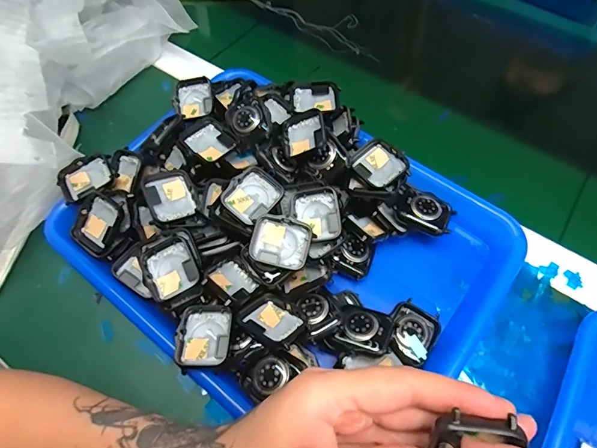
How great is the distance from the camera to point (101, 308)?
1.055 feet

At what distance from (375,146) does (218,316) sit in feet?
0.61

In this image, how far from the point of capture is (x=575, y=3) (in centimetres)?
53.3

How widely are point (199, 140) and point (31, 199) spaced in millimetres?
143

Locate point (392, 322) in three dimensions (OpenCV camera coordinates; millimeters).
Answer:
(68, 71, 282)

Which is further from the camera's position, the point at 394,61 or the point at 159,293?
the point at 394,61

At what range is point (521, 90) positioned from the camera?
1016mm

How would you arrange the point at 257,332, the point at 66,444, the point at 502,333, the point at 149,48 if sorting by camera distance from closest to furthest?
the point at 66,444 → the point at 257,332 → the point at 502,333 → the point at 149,48

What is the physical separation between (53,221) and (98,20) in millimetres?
208

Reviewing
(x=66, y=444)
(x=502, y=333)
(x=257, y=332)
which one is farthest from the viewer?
(x=502, y=333)

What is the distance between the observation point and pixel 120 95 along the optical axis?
432mm

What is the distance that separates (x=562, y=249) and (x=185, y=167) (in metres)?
0.33

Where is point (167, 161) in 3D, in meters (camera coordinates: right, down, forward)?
(-0.117, -0.056, 0.349)

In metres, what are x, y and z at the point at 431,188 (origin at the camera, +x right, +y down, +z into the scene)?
(0.112, -0.030, 0.328)

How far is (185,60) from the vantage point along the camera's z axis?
484mm

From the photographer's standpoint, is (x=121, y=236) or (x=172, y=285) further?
(x=121, y=236)

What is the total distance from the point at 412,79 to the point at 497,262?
2.049 ft

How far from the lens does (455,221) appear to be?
1.080 ft

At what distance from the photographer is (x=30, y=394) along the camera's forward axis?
23.9 cm

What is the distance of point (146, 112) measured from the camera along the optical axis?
43.8 cm

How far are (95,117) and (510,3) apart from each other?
1.931 feet

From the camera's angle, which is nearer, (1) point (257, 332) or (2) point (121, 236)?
(1) point (257, 332)

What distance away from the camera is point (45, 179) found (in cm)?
31.9
